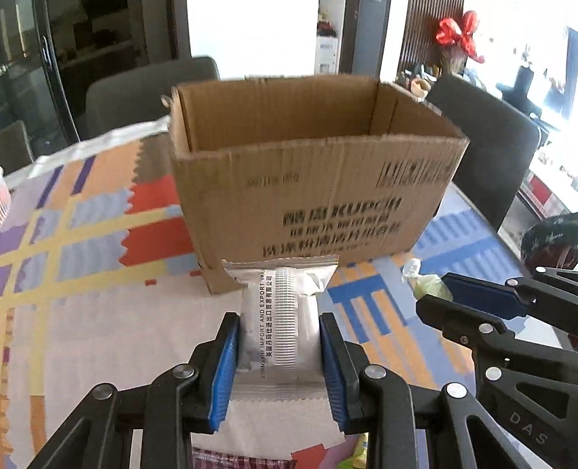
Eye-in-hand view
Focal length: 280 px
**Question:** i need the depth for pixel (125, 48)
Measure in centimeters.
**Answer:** approximately 212.8 centimeters

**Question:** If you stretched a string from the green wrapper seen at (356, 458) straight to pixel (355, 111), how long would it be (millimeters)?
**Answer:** approximately 350 millimeters

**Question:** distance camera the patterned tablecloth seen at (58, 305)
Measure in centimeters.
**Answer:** approximately 22.4 centimeters

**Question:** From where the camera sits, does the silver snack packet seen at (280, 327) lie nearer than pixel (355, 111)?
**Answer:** yes

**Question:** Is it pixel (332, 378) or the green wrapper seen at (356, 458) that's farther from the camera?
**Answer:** the green wrapper seen at (356, 458)

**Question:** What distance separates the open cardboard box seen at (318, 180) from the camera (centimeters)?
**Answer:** approximately 17.9 centimeters

